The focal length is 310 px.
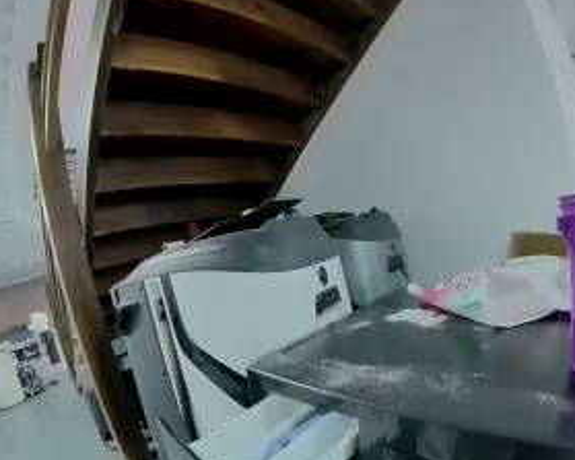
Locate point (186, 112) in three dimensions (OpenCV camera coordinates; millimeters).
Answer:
(-446, -555, 1431)

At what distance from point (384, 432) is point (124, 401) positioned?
1.642 m

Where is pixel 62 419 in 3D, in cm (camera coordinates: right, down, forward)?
(-223.2, 171.1, 218.7)

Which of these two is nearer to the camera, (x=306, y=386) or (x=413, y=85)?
(x=306, y=386)

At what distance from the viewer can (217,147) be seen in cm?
167.0

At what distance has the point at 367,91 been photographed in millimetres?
1643

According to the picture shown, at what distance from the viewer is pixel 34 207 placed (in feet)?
11.204

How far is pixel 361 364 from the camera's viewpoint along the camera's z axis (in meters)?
0.349

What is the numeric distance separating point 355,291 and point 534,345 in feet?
3.063

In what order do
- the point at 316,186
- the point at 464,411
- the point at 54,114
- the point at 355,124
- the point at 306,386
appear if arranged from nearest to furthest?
1. the point at 464,411
2. the point at 306,386
3. the point at 54,114
4. the point at 355,124
5. the point at 316,186

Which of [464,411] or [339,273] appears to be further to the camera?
[339,273]

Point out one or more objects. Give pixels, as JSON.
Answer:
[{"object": "drawer", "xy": [291, 442]}, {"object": "wooden staircase", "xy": [262, 19]}]

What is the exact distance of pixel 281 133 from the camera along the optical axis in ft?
6.076

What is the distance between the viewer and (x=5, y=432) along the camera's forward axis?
2016 millimetres

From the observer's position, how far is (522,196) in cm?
122.4

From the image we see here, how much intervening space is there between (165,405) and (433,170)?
1.481 m

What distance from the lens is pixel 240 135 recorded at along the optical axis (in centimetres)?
163.6

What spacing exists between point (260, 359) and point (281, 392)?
0.302 ft
